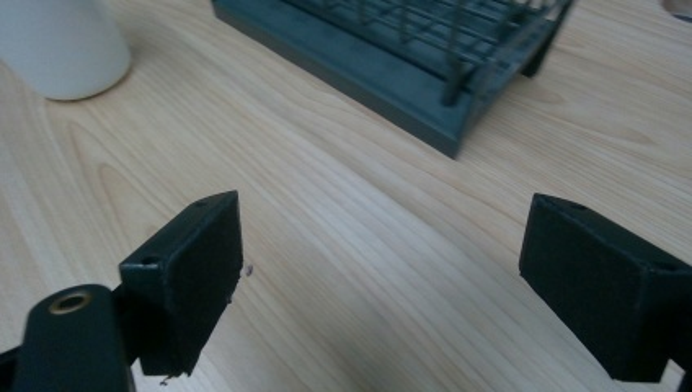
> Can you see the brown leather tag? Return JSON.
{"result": false}
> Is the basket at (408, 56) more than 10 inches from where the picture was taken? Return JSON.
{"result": false}
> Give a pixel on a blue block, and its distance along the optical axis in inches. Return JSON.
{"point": null, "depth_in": null}
